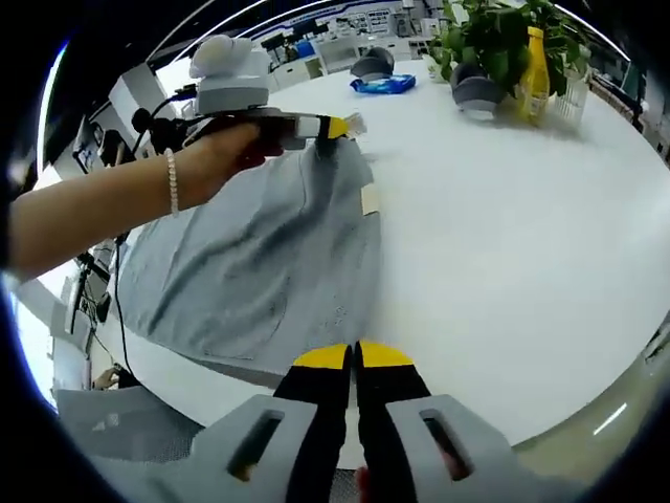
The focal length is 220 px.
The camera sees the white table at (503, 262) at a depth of 171 mm.
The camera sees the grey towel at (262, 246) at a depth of 248 mm.
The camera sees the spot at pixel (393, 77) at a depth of 458 mm.
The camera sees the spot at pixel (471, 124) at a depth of 309 mm.
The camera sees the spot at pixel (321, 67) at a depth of 1975 mm.
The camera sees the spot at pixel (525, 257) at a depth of 165 mm.
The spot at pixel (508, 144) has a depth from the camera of 259 mm.
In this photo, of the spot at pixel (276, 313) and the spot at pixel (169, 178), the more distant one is the spot at pixel (276, 313).
